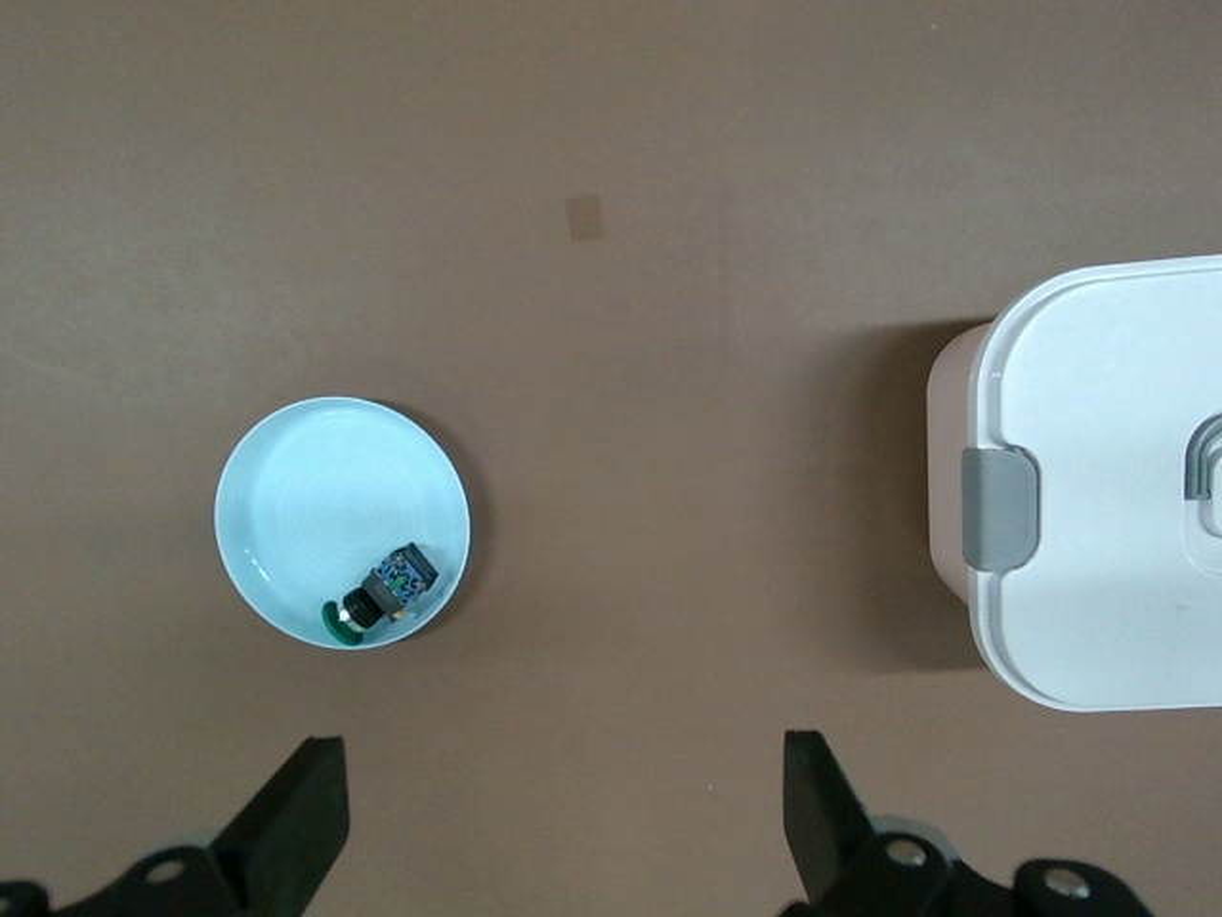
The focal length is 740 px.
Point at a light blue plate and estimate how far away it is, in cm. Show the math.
Location: (333, 482)
Edges: (214, 523), (468, 523)
Span in the image = 468 − 214 = 254 px
Real span ≈ 18.4 cm
Distance from the camera = focal length × real span ÷ span in the image = 740 × 18.4 ÷ 254 = 53.6 cm
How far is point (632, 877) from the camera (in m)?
0.582
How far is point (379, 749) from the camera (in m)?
0.573
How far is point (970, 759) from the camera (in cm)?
56.0
